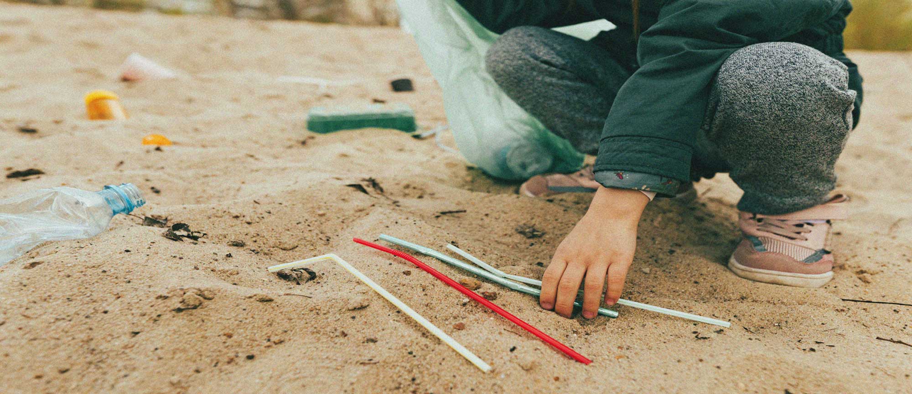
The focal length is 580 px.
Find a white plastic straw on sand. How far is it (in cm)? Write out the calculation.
Location: (619, 302)
Edge pixels: (447, 244), (728, 326)
Span in the image = √((728 − 447)² + (326 − 244)²) = 293 px
True span ≈ 21.2 cm
Distance from the camera = focal length × true span / span in the image = 580 × 21.2 / 293 = 42.0 cm
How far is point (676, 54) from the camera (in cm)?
40.4
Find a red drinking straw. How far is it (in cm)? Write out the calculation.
Location: (479, 300)
Edge pixels: (354, 238), (591, 362)
Span in the image = √((591 − 354)² + (362 − 238)²) = 267 px
True span ≈ 16.8 cm
Distance from the camera = focal length × true span / span in the image = 580 × 16.8 / 267 = 36.5 cm
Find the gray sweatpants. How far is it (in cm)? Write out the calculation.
Location: (739, 122)
Edge pixels: (488, 64), (843, 141)
Span in the image = √((843 − 488)² + (141 − 64)²) = 363 px
True span ≈ 29.5 cm
Distance from the camera = focal length × true span / span in the image = 580 × 29.5 / 363 = 47.1 cm
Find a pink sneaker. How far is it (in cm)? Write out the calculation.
Location: (788, 245)
Edge pixels: (728, 267), (846, 214)
Span in the image = √((846 − 728)² + (267 − 214)²) = 129 px
True span ≈ 10.8 cm
Distance from the camera = focal length × true span / span in the image = 580 × 10.8 / 129 = 48.6 cm
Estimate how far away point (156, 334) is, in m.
0.328
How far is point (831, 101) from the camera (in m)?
0.420
